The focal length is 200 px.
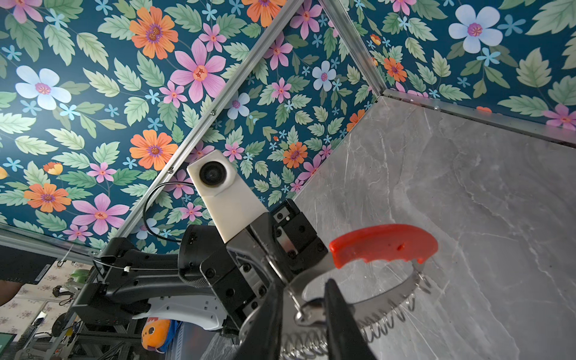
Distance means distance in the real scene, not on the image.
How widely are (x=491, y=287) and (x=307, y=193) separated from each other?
19.79 inches

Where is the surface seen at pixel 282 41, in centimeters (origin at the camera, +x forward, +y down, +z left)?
(59.1, -36.3, 5.6)

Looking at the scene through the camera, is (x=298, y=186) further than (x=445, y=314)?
Yes

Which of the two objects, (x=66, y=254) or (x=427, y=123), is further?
(x=66, y=254)

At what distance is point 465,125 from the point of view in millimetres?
466

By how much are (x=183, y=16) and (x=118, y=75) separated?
21.1 cm

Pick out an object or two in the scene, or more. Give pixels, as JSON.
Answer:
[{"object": "small silver rings", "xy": [389, 317]}]

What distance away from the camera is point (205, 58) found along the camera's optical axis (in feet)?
1.783

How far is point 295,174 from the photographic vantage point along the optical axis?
2.674 ft

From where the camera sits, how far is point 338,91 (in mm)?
722

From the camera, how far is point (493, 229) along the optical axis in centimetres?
34.8

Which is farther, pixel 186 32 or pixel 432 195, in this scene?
pixel 186 32

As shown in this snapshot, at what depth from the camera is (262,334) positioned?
0.063 m

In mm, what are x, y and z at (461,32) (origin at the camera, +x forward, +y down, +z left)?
(374, -245, -295)

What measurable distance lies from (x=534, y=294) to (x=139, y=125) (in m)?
0.874

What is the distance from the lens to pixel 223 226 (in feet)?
0.634

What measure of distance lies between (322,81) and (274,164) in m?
0.319

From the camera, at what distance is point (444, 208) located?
41.4 cm
